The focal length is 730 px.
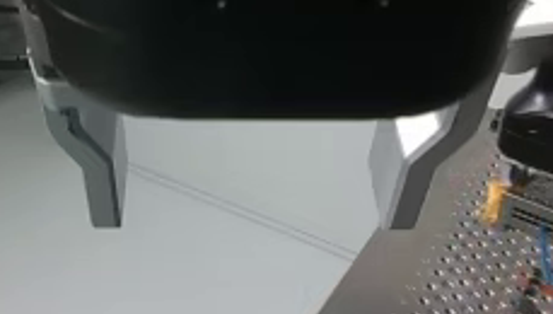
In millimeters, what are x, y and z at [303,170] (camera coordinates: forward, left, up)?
(1621, -58, -29)

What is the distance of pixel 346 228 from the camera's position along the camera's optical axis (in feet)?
5.389

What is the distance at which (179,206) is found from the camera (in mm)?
1771

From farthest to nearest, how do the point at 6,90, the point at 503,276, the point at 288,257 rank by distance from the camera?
the point at 6,90
the point at 288,257
the point at 503,276

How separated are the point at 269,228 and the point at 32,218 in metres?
0.559

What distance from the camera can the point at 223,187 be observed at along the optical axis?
5.731 ft

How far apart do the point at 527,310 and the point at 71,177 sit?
1.591m

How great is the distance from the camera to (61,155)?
6.217 feet

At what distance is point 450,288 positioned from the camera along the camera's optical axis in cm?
59.3

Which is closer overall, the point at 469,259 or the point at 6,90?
the point at 469,259

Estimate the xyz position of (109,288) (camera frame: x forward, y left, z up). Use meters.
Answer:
(1.514, 0.350, -0.278)

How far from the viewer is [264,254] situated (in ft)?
5.474

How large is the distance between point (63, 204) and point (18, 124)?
400 millimetres

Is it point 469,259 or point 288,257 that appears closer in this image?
point 469,259

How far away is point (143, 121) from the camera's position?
5.775 ft

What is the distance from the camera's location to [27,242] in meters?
1.598

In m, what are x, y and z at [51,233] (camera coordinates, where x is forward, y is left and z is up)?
(1.633, 0.513, -0.174)

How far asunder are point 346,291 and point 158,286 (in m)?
1.025

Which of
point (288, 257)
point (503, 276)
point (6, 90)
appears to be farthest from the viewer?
point (6, 90)

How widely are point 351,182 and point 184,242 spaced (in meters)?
0.401

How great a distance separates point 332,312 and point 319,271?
3.642 feet

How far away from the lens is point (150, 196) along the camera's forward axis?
1.786 metres
